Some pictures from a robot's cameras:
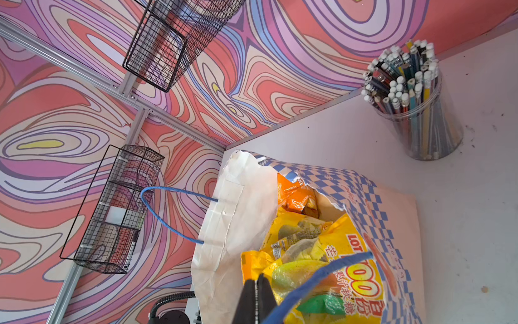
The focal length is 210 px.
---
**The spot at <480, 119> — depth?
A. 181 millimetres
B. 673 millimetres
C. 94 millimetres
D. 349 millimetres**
D.

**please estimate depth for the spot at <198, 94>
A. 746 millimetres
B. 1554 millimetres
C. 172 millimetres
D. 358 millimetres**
A.

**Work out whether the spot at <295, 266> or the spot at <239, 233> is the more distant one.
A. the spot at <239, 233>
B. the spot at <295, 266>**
A.

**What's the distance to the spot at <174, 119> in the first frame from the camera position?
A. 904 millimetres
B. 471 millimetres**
A.

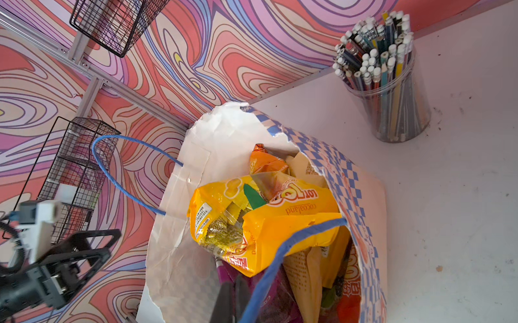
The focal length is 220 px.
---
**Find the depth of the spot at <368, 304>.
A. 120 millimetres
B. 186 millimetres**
B.

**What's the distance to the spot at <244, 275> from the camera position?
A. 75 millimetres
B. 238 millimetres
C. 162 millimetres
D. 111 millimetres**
B.

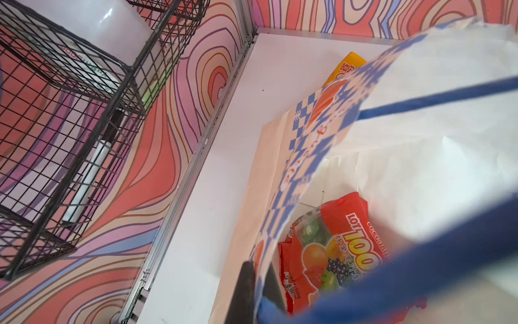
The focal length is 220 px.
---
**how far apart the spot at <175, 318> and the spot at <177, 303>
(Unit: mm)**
21 millimetres

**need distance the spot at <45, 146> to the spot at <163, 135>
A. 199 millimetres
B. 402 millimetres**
A.

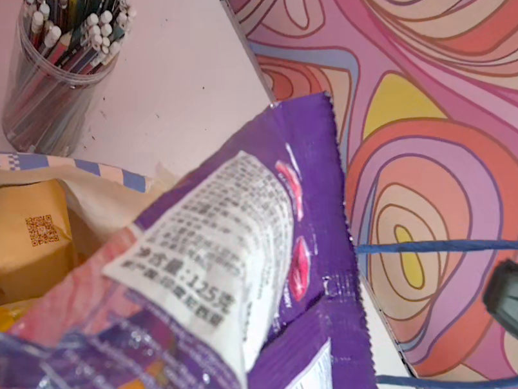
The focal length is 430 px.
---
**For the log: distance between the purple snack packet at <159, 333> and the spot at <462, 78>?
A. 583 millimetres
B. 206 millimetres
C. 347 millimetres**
A.

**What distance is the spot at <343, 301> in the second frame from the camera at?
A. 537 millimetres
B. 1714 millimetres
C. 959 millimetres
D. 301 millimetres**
D.

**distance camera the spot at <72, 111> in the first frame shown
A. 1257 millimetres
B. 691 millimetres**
B.

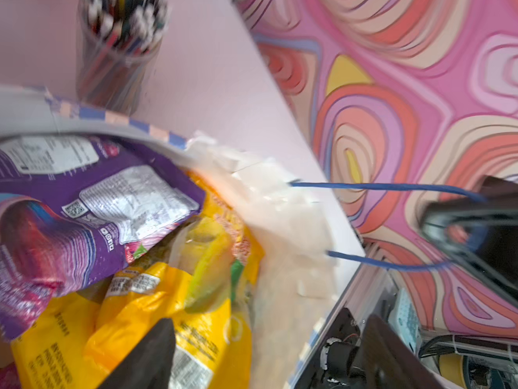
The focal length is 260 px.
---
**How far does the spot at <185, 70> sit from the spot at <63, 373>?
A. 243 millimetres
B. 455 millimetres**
B.

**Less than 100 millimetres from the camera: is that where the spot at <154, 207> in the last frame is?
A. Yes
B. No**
B.

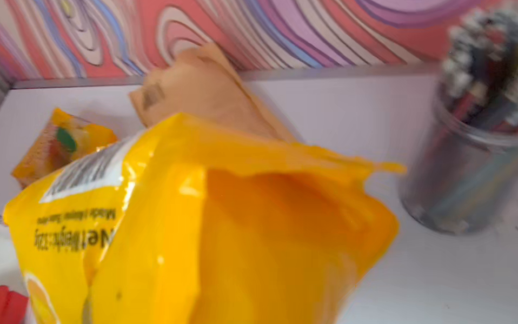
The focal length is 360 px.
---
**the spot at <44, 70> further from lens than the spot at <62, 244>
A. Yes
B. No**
A.

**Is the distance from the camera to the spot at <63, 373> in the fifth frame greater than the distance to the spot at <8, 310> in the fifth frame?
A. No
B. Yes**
B.

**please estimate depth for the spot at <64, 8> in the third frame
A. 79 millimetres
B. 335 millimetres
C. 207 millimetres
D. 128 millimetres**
D.

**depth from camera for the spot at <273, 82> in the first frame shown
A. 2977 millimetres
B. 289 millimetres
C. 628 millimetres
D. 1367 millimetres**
C.

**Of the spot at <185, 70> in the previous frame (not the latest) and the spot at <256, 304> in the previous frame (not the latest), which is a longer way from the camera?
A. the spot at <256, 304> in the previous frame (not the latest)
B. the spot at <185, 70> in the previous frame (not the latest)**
B.

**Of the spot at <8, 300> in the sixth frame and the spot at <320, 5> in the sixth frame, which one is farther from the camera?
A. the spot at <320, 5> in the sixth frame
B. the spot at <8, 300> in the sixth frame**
A.

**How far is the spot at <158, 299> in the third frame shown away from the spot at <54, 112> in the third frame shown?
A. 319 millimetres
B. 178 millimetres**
A.

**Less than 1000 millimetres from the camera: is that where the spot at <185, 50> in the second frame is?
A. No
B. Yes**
B.

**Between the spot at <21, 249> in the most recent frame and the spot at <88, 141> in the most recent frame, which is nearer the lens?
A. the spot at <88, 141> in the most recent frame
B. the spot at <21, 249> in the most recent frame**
B.

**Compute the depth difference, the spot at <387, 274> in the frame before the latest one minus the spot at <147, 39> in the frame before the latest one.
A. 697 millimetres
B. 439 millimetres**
B.

